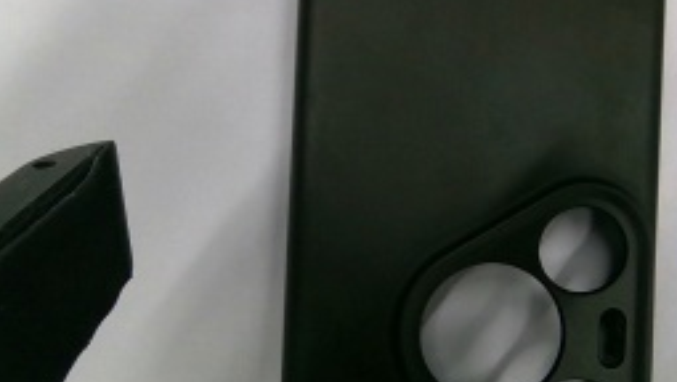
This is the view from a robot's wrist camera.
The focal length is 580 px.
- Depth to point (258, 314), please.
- 13.2 centimetres
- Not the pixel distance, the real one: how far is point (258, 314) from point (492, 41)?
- 7.9 centimetres
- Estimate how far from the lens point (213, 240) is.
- 13.2 centimetres
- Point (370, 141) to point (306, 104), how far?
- 1.5 centimetres
